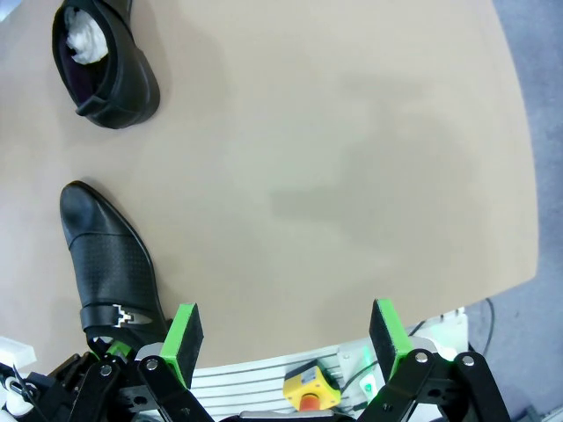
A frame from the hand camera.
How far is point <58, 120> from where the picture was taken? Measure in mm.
313mm
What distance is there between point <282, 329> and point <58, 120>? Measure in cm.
37.9cm
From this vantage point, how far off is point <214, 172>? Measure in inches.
12.6in
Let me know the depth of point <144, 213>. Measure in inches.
13.2in
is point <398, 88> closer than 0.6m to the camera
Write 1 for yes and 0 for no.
1
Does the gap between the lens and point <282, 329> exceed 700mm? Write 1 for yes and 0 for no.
0
